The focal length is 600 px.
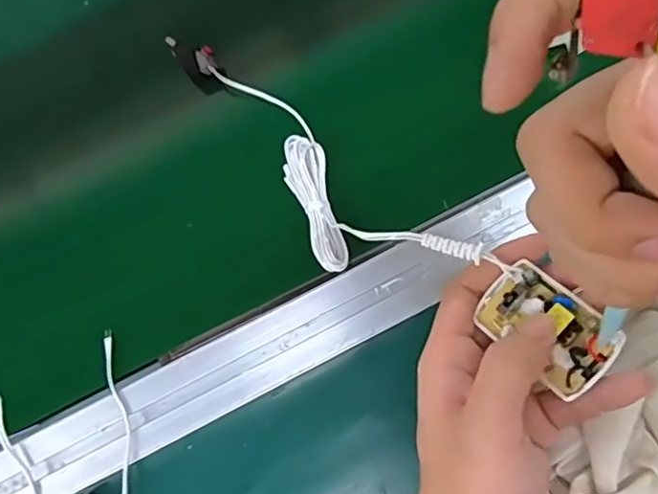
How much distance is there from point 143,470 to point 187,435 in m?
0.028

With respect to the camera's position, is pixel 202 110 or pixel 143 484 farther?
pixel 202 110

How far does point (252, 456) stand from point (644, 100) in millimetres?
291

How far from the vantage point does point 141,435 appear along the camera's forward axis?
335 mm

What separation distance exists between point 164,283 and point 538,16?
0.399 metres

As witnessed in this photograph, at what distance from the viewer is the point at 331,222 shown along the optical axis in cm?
34.2

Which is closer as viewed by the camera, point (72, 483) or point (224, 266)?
point (72, 483)

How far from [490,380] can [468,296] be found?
6.0 centimetres

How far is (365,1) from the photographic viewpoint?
20.88 inches

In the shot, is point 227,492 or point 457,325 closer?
point 457,325

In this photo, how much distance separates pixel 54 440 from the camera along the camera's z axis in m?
0.344

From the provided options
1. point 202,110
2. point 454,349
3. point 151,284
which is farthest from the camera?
point 202,110

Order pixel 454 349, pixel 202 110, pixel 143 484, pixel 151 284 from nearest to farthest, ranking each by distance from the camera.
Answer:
1. pixel 454 349
2. pixel 143 484
3. pixel 151 284
4. pixel 202 110

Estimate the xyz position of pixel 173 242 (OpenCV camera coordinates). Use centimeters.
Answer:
(-12.6, -0.4, 49.1)

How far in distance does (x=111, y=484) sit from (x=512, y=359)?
23.2 cm

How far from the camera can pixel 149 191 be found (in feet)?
1.624

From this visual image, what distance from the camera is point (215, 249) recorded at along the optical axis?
0.506 m

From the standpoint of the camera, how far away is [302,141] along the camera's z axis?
1.180 ft

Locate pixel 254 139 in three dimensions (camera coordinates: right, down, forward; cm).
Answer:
(-6.6, -9.6, 53.2)

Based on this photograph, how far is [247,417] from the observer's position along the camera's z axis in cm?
33.9

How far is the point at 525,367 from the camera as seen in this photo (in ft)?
0.758

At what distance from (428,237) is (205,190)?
277 millimetres

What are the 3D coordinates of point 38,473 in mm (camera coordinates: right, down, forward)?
(-161, 125, 340)
